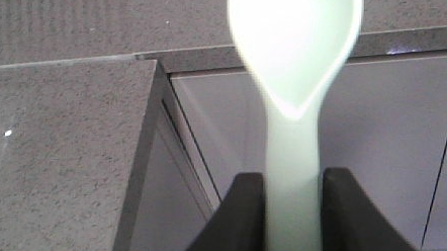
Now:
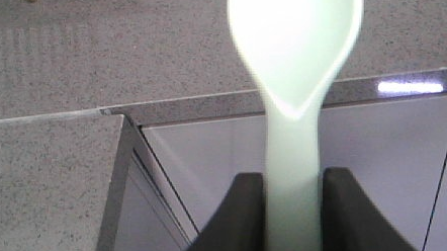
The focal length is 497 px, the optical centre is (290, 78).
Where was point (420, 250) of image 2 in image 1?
[426, 218]
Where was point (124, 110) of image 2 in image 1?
[157, 56]
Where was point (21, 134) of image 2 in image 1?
[64, 73]
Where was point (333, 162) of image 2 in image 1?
[346, 119]
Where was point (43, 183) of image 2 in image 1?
[85, 115]
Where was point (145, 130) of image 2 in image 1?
[173, 79]
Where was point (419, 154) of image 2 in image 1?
[427, 115]
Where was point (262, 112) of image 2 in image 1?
hidden
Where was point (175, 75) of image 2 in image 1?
[203, 27]
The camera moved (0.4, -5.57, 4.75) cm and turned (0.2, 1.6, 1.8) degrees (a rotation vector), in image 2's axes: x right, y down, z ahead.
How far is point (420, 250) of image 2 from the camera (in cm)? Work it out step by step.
Match in image 1: (426, 218)
Lens distortion: small
Without the rotation = (426, 218) rotated by (-0.2, -1.6, -1.8) degrees = (416, 215)
Parallax in y = 215 - 250 = -35 px
Pixels from centre = 215 - 78 = 137 px
Depth = (focal length * move down - pixels from centre * move ahead) / parallax = (497 * (-5.57) - 137 * 4.75) / (-35) = (-2768.29 - 650.75) / (-35) = -3419.04 / (-35) = 97.7 cm
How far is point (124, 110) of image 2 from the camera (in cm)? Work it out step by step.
Match in image 1: (157, 56)
Lens distortion: small
Without the rotation = (157, 56) rotated by (-0.2, -1.6, -1.8) degrees = (141, 62)
Parallax in y = 62 - 110 = -48 px
Pixels from centre = 62 - 78 = -16 px
Depth = (focal length * move down - pixels from centre * move ahead) / parallax = (497 * (-5.57) - (-16) * 4.75) / (-48) = (-2768.29 - (-76)) / (-48) = -2692.29 / (-48) = 56.1 cm
